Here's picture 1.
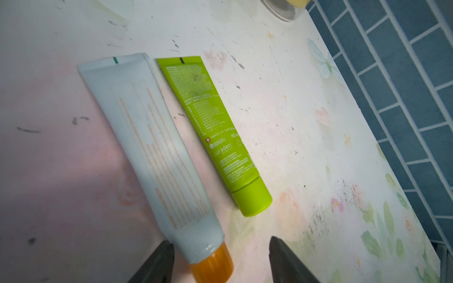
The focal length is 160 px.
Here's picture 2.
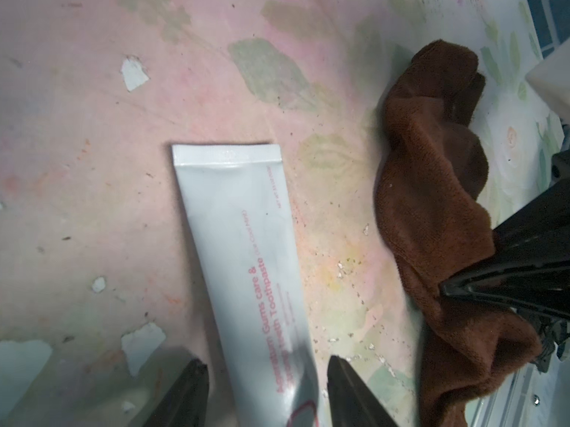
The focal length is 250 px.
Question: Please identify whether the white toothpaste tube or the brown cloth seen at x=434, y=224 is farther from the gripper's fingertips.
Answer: the brown cloth

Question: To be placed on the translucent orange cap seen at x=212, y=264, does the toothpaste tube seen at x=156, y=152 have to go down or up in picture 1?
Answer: down

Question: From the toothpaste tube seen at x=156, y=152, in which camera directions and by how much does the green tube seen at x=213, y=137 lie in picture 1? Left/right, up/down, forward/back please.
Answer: right 3.9 centimeters, then up 1.1 centimeters, then forward 2.4 centimeters

